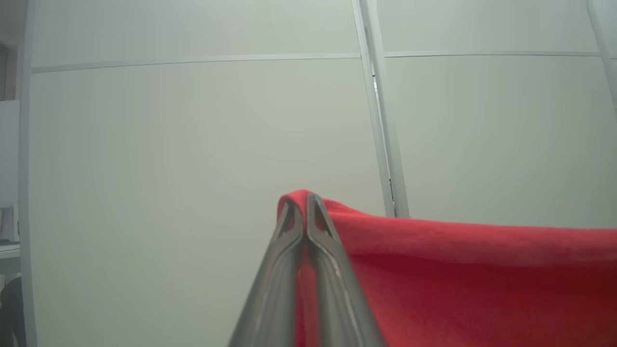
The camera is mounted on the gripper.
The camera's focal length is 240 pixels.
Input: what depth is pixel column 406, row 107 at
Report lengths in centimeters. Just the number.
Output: 73.3
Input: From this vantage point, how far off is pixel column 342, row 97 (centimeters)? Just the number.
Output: 71.5
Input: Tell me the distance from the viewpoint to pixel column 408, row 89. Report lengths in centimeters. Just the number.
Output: 73.8
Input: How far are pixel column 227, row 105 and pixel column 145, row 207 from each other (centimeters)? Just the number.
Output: 34.8
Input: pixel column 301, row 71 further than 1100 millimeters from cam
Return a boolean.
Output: false
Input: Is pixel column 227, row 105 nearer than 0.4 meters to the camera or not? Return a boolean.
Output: false
